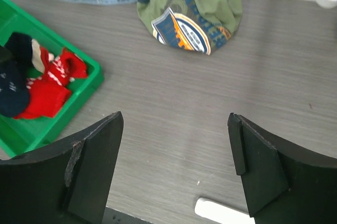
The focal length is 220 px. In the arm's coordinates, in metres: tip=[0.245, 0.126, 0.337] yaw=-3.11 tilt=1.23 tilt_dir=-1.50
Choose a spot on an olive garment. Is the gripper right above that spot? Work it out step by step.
Olive garment: at (190, 8)
Spot straight below the gripper: (196, 153)
Offset right in the image ~ -0.004 m
Offset up in the image ~ 0.302 m
Image right, in the arm's axes = (cos(yaw), sin(yaw)) = (cos(-3.11), sin(-3.11)) = (-1.000, -0.032)
Image up, in the arm's axes = (-sin(yaw), cos(yaw)) = (0.032, -1.000)
Move = offset right * image right + offset up * image up = -0.004 * (-1.000, -0.032) + 0.302 * (0.032, -1.000) = (0.014, -0.302) m
Target = tip + move = (0.245, 0.126) + (0.014, -0.302) = (0.259, -0.176) m
Distance to move = sqrt(0.014**2 + (-0.302)**2) = 0.302 m
Lined up (within 0.02 m)? 0.302 >= 0.02, so no
